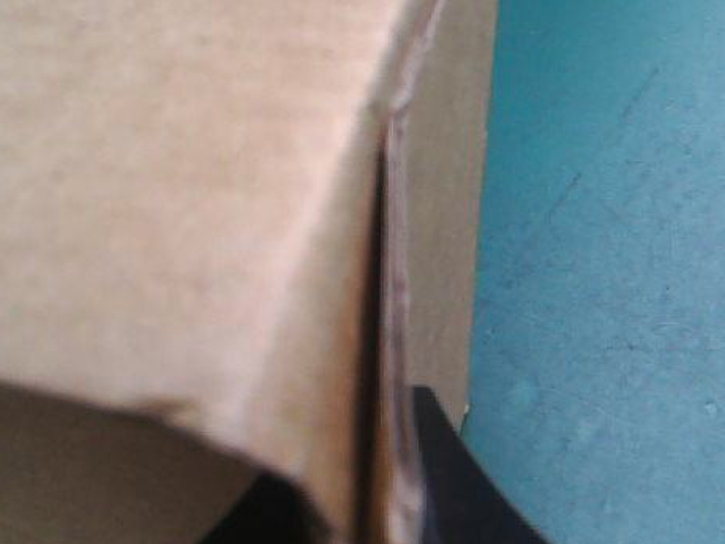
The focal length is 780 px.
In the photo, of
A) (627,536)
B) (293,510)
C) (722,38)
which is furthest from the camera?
(722,38)

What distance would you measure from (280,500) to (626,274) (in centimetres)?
19.9

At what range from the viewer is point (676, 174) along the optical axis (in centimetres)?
27.2

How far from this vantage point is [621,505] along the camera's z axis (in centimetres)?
22.9

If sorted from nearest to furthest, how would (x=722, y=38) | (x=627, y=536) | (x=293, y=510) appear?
(x=293, y=510) < (x=627, y=536) < (x=722, y=38)

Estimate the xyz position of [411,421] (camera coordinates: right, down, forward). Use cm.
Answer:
(0.7, 2.0, 10.5)

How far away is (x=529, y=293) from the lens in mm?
264

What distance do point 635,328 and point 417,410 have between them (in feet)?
0.531

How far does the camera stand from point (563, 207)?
0.276 meters

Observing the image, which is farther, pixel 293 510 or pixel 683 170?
pixel 683 170

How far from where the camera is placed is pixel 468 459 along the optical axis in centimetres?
9.8

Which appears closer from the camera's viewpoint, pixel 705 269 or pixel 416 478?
pixel 416 478

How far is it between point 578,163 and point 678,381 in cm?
8.5

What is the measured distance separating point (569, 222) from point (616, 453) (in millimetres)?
80

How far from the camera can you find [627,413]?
24.0 cm

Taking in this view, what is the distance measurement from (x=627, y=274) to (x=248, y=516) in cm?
20.4

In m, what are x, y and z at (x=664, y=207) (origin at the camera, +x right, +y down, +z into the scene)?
(0.103, -0.022, 0.267)

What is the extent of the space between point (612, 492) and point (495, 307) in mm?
67

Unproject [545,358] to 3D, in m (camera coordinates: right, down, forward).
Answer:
(0.059, 0.028, 0.253)

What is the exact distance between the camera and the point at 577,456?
237 millimetres

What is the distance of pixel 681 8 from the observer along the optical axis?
0.303 metres

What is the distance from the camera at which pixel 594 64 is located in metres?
0.300

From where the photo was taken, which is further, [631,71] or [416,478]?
[631,71]
